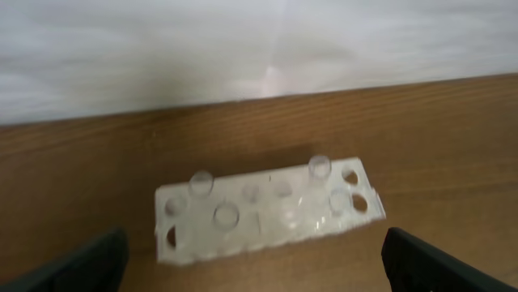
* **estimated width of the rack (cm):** 6.0
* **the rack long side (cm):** 18.2
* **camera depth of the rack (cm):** 20.8
